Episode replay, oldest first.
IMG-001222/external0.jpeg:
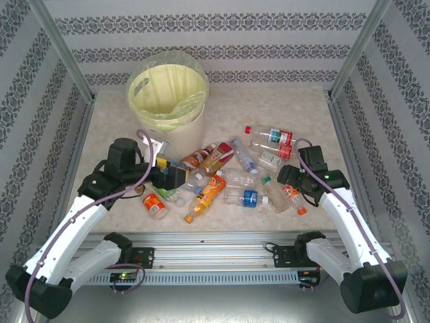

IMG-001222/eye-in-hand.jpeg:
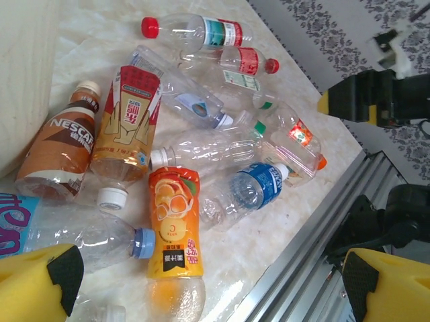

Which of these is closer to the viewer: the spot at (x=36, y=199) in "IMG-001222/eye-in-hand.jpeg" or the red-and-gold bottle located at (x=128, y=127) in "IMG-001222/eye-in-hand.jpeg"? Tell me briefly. the spot at (x=36, y=199) in "IMG-001222/eye-in-hand.jpeg"
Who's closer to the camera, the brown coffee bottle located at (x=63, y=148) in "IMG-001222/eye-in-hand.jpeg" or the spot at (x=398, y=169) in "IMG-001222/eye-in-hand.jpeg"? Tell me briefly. The brown coffee bottle located at (x=63, y=148) in "IMG-001222/eye-in-hand.jpeg" is the nearer one.
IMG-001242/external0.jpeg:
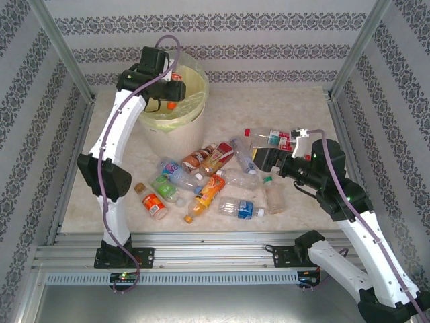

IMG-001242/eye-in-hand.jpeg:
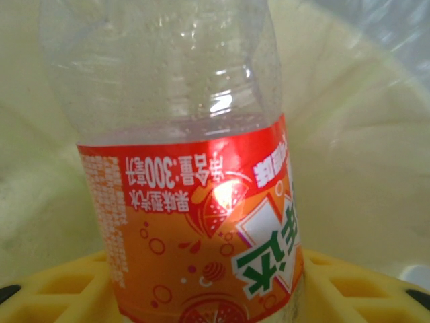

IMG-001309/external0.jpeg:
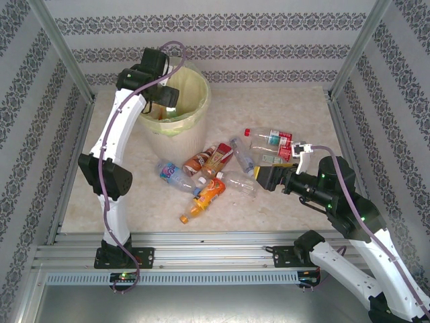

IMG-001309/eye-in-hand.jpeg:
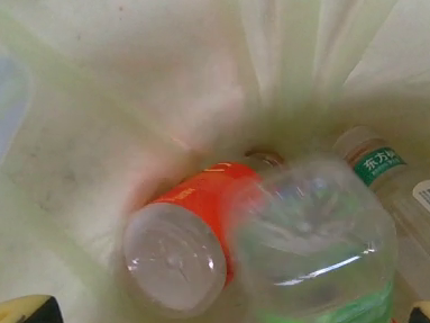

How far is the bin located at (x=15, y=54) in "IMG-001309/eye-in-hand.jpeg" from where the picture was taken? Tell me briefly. The camera is 13.2 cm from the bin located at (x=15, y=54) in "IMG-001309/eye-in-hand.jpeg".
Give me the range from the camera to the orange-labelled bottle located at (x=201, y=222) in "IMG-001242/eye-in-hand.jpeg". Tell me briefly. Roughly 5.3 cm from the viewpoint.
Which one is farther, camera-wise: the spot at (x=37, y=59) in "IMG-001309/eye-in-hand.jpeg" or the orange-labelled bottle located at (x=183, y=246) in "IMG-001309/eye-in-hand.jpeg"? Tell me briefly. I'd go with the orange-labelled bottle located at (x=183, y=246) in "IMG-001309/eye-in-hand.jpeg".
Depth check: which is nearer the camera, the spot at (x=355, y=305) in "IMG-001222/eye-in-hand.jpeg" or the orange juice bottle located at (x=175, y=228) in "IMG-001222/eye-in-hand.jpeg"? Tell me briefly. The spot at (x=355, y=305) in "IMG-001222/eye-in-hand.jpeg", it seems.
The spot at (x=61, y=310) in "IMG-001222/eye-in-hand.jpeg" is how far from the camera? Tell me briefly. About 8.4 cm.
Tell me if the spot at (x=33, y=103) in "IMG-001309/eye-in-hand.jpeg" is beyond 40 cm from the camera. No
